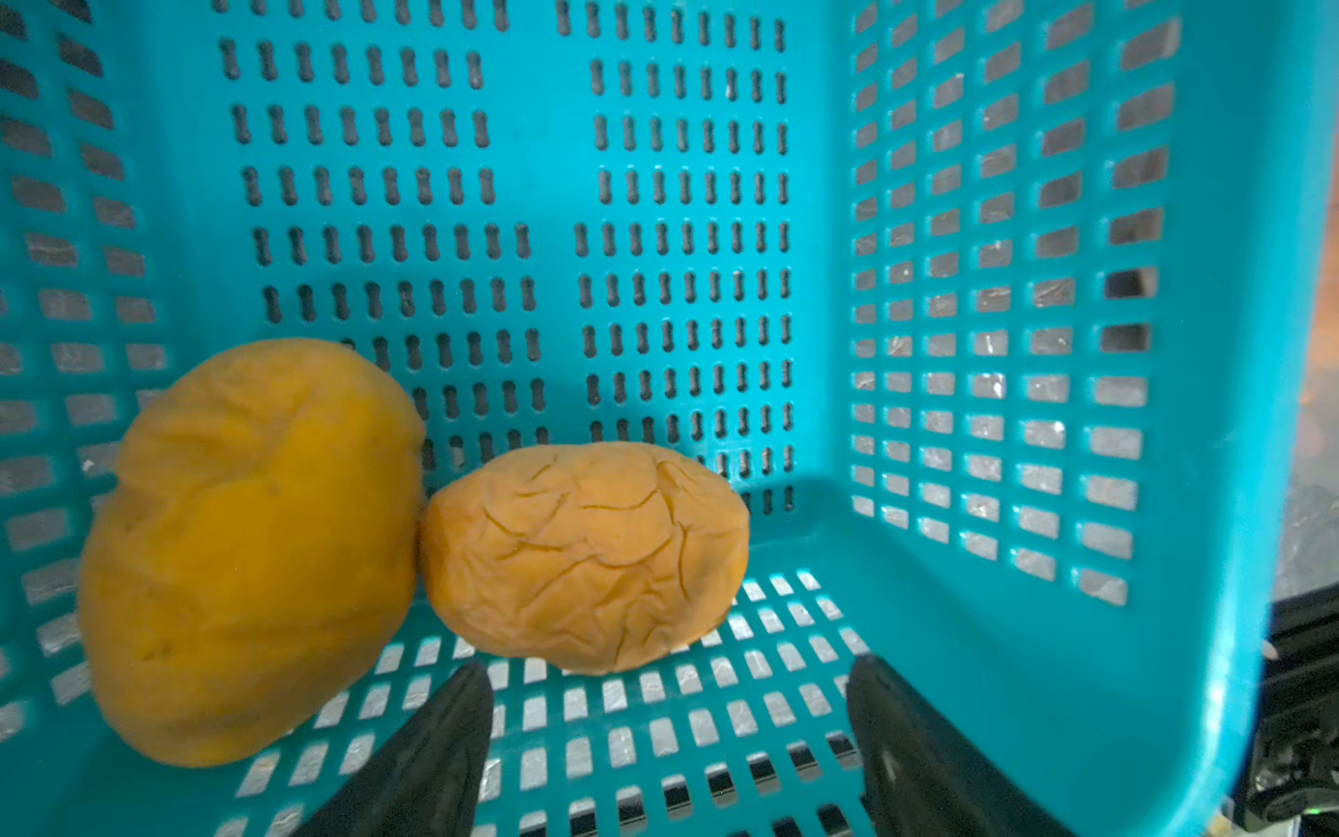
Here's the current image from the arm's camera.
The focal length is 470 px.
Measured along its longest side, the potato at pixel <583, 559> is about 8.4 centimetres.
